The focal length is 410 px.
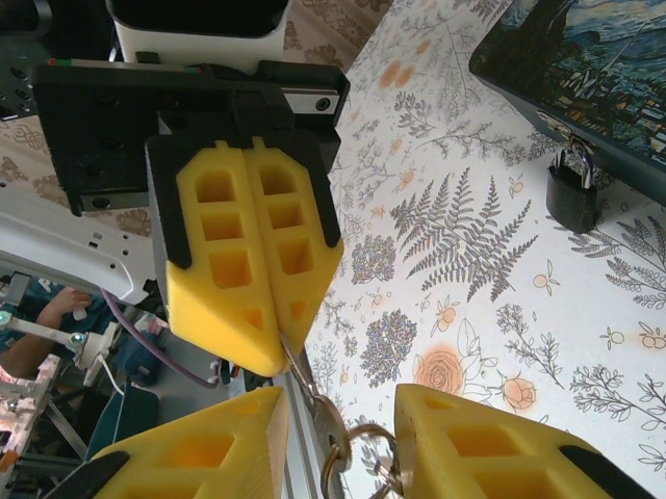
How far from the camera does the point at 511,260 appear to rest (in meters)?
0.259

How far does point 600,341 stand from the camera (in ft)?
0.654

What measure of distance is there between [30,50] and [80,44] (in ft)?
0.068

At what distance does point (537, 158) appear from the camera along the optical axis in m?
0.274

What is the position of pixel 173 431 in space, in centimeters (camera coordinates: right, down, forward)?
(-2.8, 3.2, 7.0)

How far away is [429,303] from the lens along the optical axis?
30.3cm

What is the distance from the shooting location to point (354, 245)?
41.9 cm

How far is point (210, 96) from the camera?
0.123 meters

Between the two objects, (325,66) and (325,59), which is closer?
(325,66)

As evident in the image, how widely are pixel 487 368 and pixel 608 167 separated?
0.430 ft

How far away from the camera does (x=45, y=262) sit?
0.385 metres

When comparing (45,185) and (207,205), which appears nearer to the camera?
(207,205)

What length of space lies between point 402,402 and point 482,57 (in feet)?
0.755

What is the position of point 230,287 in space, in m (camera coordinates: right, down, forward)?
(-0.029, 0.010, 0.111)

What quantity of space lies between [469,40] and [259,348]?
0.403 m

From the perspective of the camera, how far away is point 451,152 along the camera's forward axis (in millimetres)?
353

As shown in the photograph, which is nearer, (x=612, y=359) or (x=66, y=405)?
(x=612, y=359)
